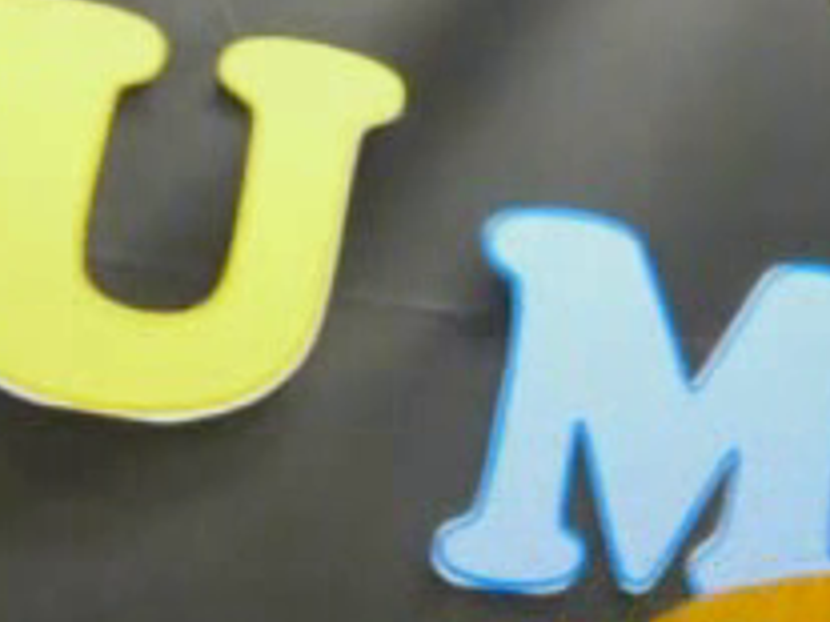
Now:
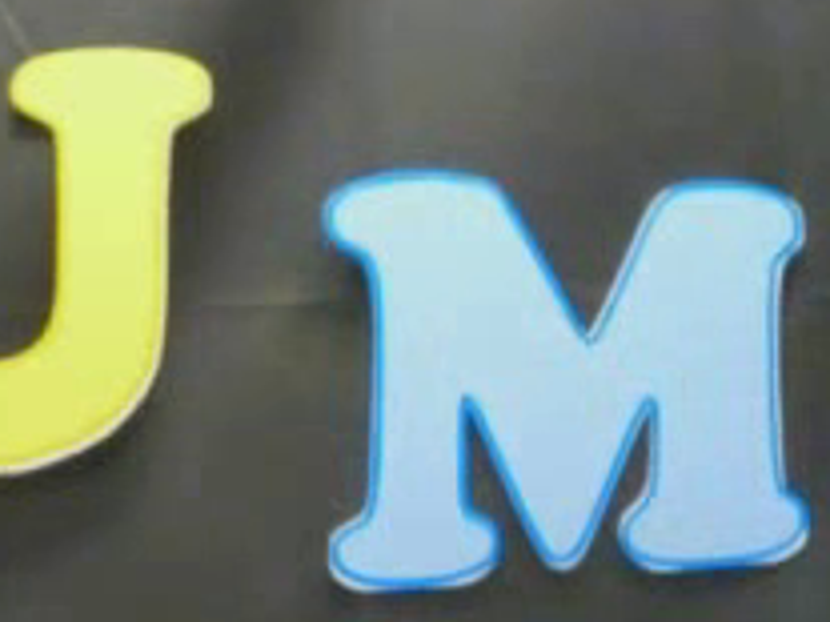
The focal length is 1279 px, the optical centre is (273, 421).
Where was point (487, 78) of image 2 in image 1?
[640, 136]
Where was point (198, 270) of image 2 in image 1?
[359, 265]
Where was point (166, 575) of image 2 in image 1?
[277, 543]
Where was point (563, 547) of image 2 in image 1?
[638, 574]
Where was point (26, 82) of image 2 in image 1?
[234, 60]
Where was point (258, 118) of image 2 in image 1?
[434, 134]
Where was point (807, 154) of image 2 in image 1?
out of view
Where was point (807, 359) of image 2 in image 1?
out of view
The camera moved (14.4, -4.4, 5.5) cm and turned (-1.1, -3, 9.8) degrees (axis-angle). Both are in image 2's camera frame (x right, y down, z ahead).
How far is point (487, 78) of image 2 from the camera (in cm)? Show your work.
Match in image 1: (640, 136)
Lens distortion: too large to triangulate
Depth by eye ≈ 90.7 cm
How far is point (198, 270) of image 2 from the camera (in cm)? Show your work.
Match in image 1: (359, 265)
Lens distortion: too large to triangulate
Depth by eye ≈ 89.5 cm
